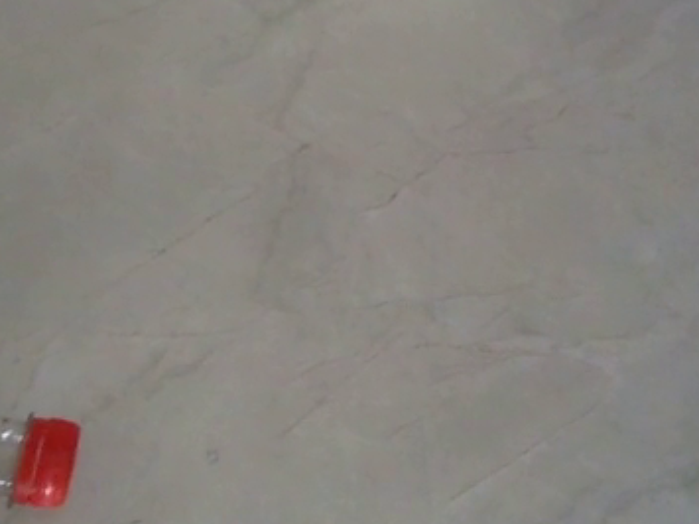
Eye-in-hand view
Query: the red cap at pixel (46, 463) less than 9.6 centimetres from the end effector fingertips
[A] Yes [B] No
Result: [B] No
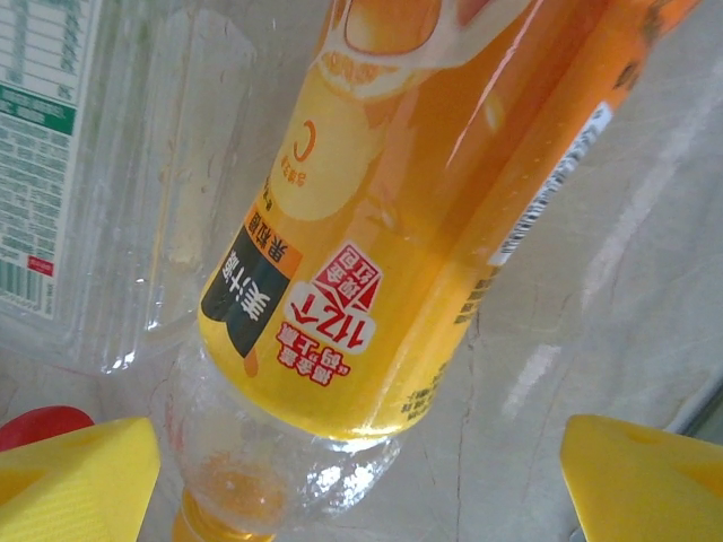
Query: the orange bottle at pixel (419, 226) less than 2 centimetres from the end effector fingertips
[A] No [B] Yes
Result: [A] No
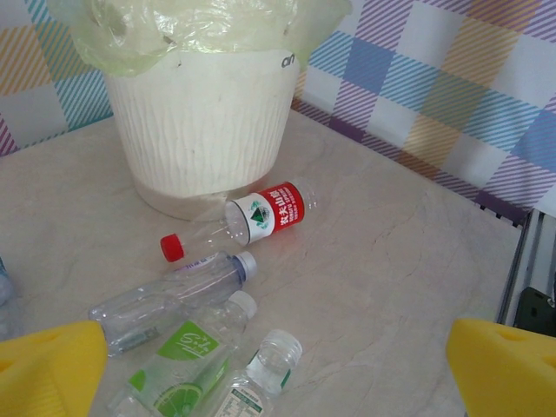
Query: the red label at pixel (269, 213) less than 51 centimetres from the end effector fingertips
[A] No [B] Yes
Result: [B] Yes
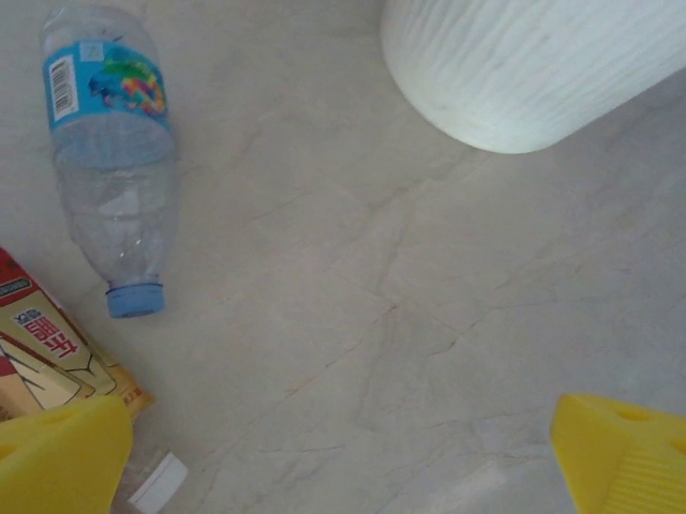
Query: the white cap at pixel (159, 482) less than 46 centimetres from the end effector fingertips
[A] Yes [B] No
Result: [A] Yes
